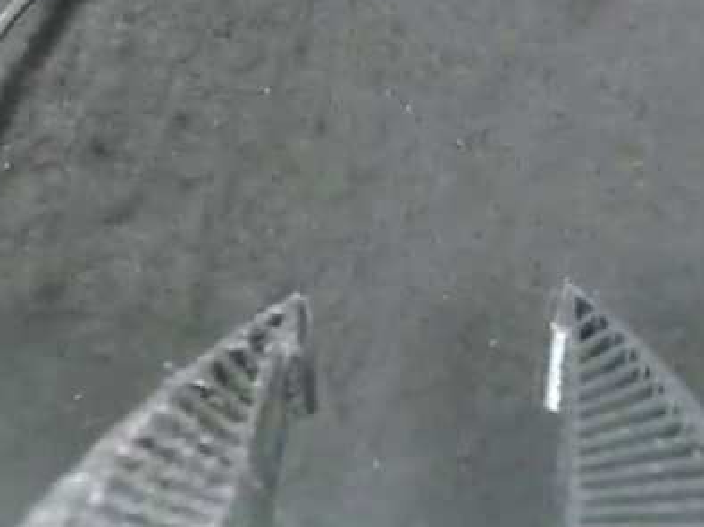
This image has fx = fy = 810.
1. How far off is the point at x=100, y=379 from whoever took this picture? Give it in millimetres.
About 170 mm from the camera.
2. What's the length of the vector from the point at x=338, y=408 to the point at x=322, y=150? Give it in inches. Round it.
Around 2 in.
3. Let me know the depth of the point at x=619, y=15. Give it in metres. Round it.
The camera is 0.19 m from the point at x=619, y=15.
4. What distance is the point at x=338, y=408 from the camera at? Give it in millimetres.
The point at x=338, y=408 sits about 166 mm away.
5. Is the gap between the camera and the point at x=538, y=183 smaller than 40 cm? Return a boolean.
true
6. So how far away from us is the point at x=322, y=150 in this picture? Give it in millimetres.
The camera is 180 mm from the point at x=322, y=150.
